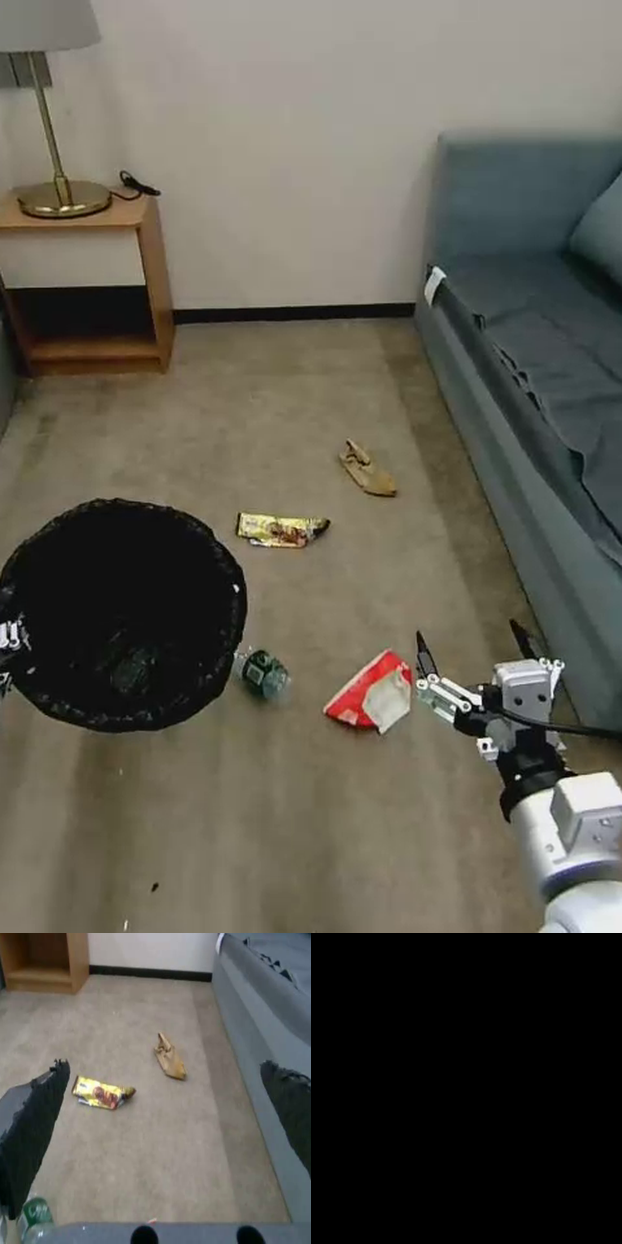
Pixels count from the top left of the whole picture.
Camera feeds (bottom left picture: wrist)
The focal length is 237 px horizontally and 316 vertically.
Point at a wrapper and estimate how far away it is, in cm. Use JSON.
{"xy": [103, 1093], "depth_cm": 74.5}
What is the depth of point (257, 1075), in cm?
70.2
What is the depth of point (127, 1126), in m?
0.676
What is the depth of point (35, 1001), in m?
1.244
